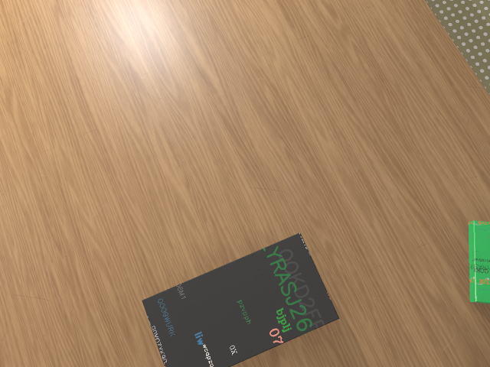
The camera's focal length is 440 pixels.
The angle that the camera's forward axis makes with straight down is 15°.
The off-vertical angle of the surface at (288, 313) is 90°.
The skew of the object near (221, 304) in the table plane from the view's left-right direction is 23°.
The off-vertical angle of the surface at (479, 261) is 89°.
